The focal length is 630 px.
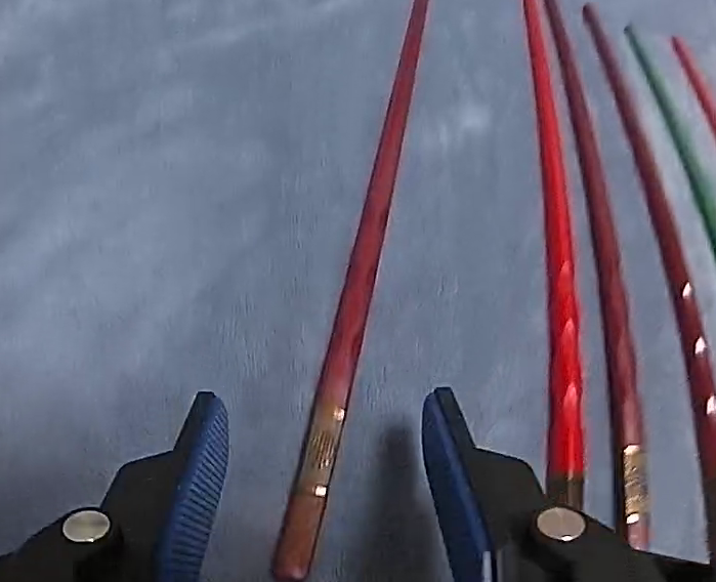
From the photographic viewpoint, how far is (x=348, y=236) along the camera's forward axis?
0.549ft

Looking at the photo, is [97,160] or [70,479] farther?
[97,160]

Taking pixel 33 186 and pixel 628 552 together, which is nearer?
pixel 628 552

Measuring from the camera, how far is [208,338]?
0.146 metres

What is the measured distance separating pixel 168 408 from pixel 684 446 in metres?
0.139

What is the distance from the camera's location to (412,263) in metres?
0.168

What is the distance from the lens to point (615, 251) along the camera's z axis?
18.2 cm

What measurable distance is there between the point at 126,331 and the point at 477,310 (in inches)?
3.52

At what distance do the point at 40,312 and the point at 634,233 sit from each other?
177 millimetres

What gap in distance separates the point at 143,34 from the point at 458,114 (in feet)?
0.355

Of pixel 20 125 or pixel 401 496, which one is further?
pixel 20 125

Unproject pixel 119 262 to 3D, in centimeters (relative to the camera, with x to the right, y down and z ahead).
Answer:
(-6.0, -0.7, 15.0)

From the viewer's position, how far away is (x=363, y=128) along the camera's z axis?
18.7 cm

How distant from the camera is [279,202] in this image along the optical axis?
168 mm

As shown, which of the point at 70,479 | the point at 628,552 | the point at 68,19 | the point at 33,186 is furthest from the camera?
the point at 68,19

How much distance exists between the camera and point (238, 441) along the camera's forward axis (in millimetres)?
137

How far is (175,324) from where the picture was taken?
0.146m

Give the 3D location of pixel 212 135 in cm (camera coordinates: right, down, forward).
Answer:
(-4.2, -4.5, 17.5)

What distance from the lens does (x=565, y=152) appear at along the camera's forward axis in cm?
20.2

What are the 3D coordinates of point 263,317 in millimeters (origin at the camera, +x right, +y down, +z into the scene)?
(-23, 6, 152)

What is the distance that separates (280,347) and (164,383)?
0.094ft

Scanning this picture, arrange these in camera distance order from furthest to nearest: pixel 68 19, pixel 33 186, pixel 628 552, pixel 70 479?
pixel 68 19 → pixel 33 186 → pixel 70 479 → pixel 628 552
